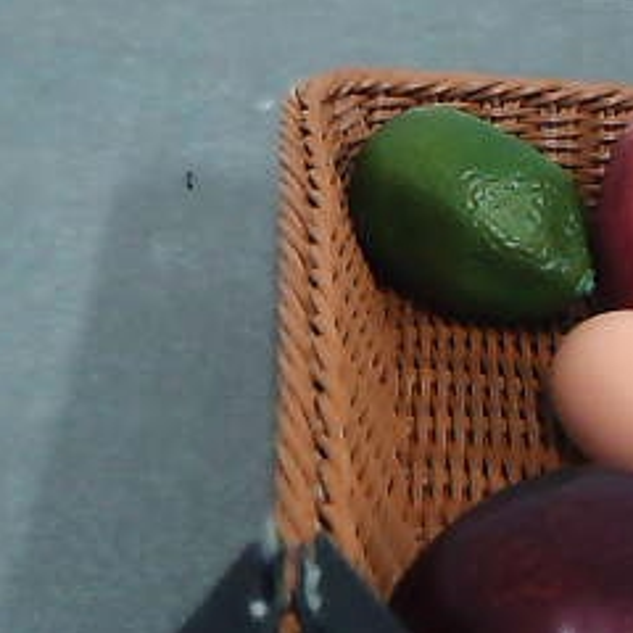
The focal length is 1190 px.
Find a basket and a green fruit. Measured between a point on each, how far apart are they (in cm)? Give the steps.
Basket: pixel (410, 415), depth ≈ 34.0 cm
Green fruit: pixel (468, 217), depth ≈ 35.1 cm
Gap across the image ≈ 6.0 cm
Depth gap = 35.1 - 34.0 = 1.1 cm
Total distance = √(gap across the image² + depth gap²) = √(6.0² + 1.1²) = 6.1 cm
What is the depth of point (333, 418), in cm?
24.3
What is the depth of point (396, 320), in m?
0.376
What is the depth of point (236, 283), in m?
0.404
